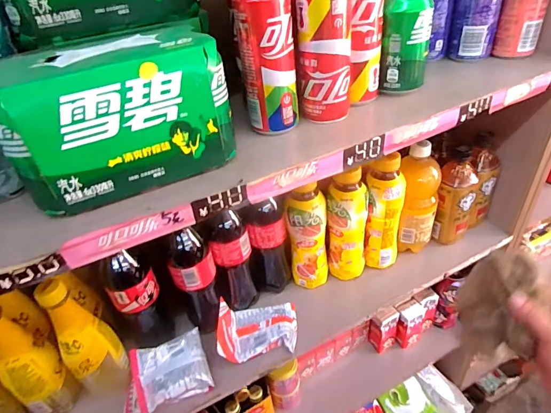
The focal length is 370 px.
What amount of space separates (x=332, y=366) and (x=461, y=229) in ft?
1.38

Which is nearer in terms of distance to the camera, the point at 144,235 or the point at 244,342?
the point at 144,235

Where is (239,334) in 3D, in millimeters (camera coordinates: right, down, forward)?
(-56, 198, 568)

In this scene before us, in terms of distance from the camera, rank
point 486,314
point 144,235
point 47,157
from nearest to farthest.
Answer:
point 47,157, point 144,235, point 486,314

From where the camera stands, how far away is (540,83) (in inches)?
18.97

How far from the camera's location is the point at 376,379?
0.85m

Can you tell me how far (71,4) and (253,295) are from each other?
0.46m

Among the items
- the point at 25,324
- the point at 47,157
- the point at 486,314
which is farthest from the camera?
the point at 25,324

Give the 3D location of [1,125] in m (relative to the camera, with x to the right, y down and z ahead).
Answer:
(-0.204, -0.060, 0.274)

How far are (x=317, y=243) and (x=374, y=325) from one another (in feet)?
1.22

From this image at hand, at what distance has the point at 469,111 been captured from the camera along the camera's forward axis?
44.8 cm

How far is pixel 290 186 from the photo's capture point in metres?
0.38

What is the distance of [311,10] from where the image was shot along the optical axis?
1.192ft

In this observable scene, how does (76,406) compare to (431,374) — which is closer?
(76,406)

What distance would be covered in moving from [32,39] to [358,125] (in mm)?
366

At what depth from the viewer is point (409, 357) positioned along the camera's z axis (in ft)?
2.84

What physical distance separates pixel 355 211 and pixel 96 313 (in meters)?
0.41

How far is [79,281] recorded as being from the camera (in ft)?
1.67

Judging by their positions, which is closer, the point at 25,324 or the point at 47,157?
the point at 47,157

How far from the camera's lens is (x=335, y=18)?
1.198ft

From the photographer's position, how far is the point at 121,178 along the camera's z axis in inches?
12.98

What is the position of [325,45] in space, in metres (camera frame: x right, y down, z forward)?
(0.053, -0.170, 0.389)
